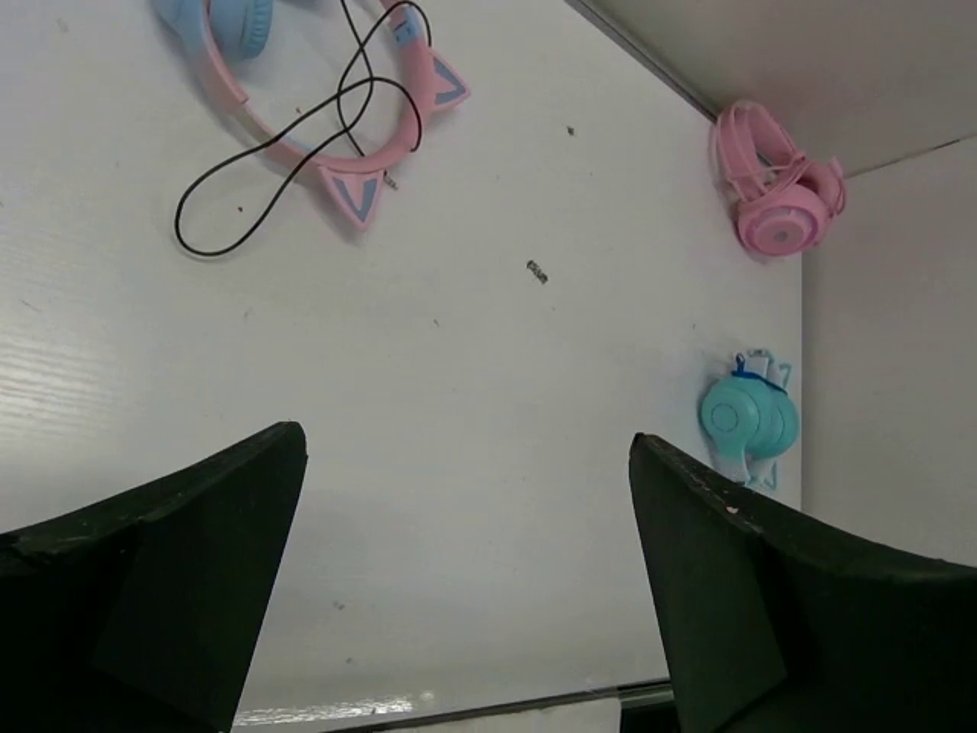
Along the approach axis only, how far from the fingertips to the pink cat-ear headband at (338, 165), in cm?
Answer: 29.4 centimeters
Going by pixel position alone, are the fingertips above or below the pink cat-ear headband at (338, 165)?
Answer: below
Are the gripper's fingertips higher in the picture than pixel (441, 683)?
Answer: yes
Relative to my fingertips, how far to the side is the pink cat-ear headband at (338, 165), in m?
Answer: left: 0.102 meters
